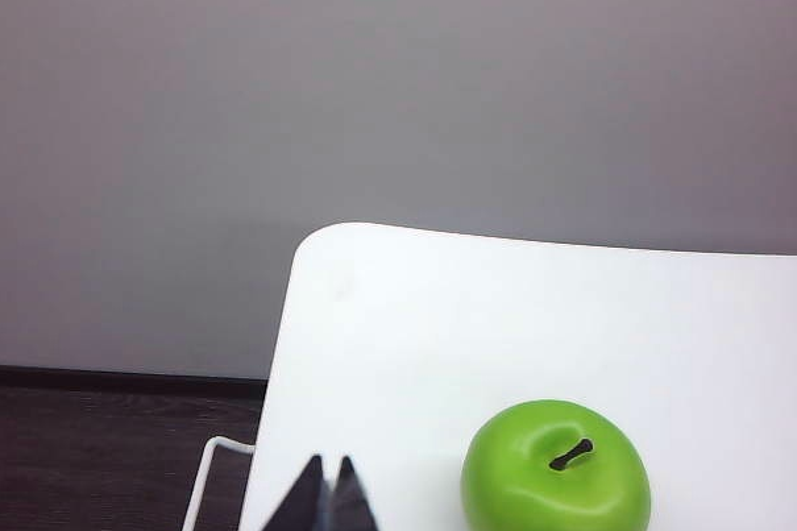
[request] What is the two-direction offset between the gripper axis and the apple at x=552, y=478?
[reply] right 7.6 cm and down 12.6 cm
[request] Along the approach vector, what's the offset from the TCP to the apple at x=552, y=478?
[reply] around 10.4 cm
